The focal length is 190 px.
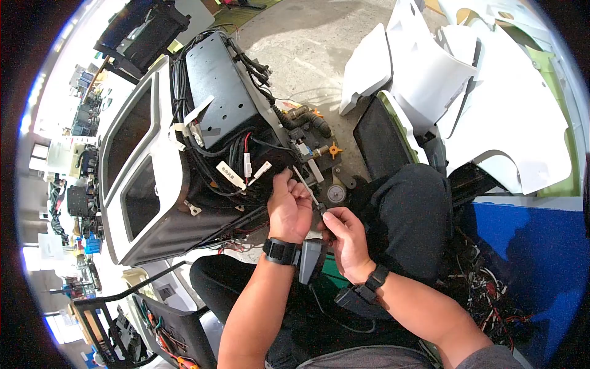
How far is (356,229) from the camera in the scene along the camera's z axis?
29.7 centimetres

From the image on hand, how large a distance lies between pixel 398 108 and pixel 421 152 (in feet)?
0.45

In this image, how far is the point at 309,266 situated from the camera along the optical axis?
0.26m

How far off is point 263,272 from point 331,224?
0.13 metres

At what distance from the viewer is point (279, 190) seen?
29.4 cm

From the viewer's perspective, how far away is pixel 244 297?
0.25 meters

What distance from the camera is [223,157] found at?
220 mm

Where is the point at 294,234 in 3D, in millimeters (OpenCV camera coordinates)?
(-22, 61, 284)

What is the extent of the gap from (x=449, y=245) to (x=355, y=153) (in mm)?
523

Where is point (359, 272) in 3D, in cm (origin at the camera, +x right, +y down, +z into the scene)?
(7.8, 12.0, 26.7)

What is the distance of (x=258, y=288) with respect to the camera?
25.2cm

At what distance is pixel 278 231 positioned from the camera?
11.13 inches

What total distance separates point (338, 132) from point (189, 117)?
0.69m

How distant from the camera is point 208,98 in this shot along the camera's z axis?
0.698ft

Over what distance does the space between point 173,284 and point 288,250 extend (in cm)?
114.5

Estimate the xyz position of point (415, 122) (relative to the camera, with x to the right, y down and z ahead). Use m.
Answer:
(0.328, -0.221, 0.486)

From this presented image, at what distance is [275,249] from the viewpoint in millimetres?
269
